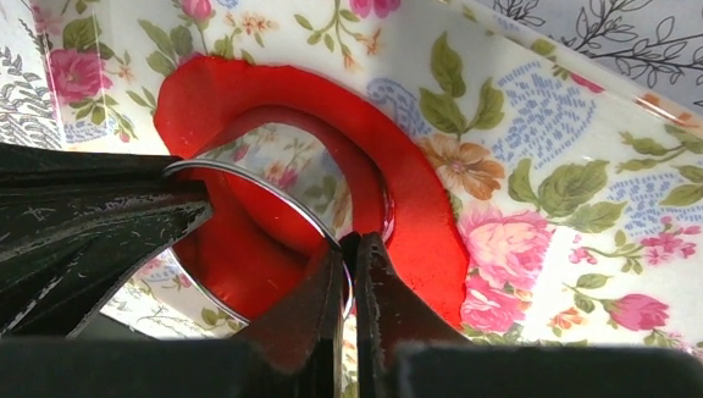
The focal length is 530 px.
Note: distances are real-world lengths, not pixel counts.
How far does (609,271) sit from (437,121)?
2.50 inches

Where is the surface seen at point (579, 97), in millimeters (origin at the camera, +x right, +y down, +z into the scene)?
(51, -23, 117)

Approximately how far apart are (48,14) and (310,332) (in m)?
0.145

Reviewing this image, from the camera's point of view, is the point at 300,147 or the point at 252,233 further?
the point at 252,233

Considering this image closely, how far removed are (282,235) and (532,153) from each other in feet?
0.291

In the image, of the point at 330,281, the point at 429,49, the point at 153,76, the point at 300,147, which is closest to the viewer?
the point at 330,281

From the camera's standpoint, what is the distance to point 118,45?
176mm

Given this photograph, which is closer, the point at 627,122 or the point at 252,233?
the point at 627,122

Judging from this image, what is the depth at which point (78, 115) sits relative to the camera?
0.203 metres

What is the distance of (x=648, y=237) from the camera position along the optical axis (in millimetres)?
133

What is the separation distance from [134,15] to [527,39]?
12.0 centimetres

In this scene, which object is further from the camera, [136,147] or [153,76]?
[136,147]

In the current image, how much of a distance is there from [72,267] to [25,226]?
0.028 metres

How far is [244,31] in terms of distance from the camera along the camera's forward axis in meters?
0.148

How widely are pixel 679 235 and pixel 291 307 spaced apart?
3.88 inches

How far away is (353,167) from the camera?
0.508ft

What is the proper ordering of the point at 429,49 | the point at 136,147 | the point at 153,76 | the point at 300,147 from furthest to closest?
1. the point at 136,147
2. the point at 153,76
3. the point at 300,147
4. the point at 429,49

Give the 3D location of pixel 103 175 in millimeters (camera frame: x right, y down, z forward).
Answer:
(-66, -6, 140)

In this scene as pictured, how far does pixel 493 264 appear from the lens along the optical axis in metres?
0.163

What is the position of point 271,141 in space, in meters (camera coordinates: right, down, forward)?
(-0.023, -0.017, 0.151)

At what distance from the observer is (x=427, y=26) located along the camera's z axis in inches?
4.82

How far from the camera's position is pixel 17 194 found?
122mm

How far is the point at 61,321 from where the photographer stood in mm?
150
